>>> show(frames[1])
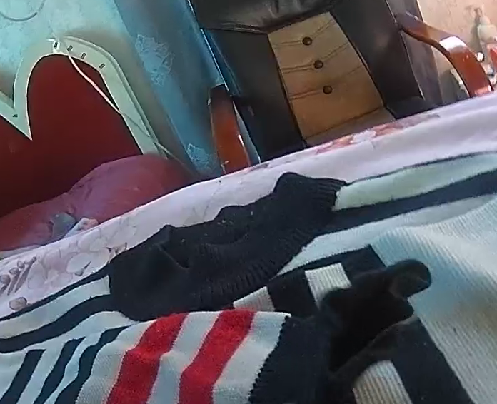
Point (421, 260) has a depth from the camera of 0.22 m.
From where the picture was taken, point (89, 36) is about 1.55 m away.
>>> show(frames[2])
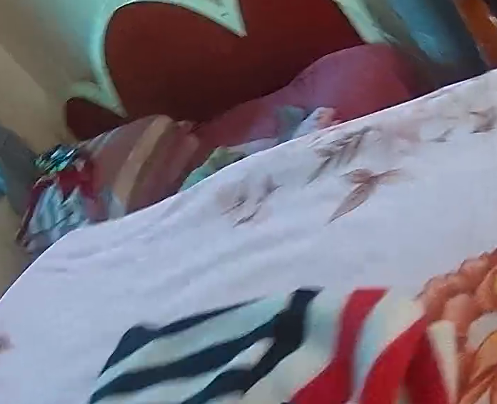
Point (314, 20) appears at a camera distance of 1.55 m.
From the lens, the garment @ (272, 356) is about 0.23 m away.
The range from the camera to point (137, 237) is 0.59 m.
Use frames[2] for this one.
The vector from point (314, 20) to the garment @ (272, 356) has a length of 1.48 m.
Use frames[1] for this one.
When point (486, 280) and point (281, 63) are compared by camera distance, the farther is point (281, 63).
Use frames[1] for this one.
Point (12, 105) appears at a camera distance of 1.62 m.
